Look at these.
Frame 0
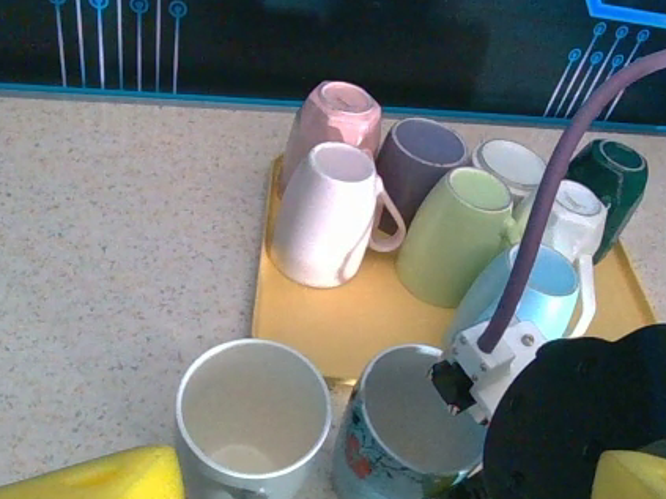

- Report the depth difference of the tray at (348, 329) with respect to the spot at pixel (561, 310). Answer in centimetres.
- 7.1 centimeters
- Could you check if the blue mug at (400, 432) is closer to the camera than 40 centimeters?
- yep
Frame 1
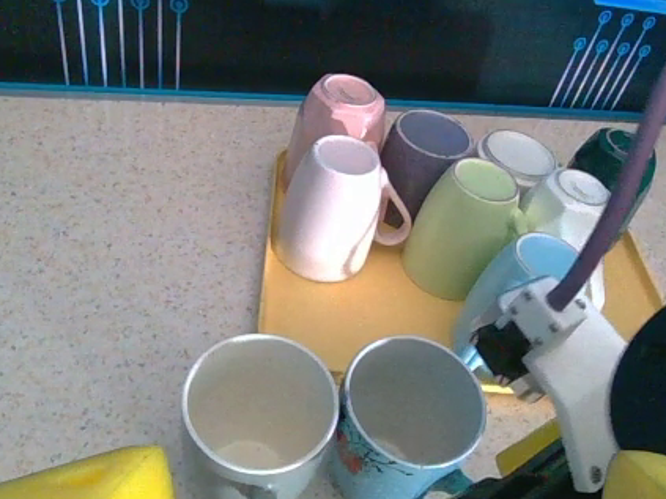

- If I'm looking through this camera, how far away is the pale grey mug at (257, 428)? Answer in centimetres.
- 39.1 centimeters
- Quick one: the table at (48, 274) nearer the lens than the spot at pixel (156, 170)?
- yep
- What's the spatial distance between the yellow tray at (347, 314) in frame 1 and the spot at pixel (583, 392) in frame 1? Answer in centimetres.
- 29.9 centimeters
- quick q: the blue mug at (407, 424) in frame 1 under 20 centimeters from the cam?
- nope
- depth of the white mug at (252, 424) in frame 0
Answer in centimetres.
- 38.7 centimeters
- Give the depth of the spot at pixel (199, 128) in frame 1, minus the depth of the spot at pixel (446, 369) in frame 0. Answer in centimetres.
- 36.1 centimeters
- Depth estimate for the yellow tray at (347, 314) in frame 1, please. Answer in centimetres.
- 49.5 centimeters
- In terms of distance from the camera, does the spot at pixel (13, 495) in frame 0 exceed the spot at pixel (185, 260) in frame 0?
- nope
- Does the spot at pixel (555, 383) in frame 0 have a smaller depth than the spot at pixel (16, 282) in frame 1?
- yep
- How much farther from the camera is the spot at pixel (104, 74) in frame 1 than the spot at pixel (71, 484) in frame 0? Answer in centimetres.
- 58.5 centimeters
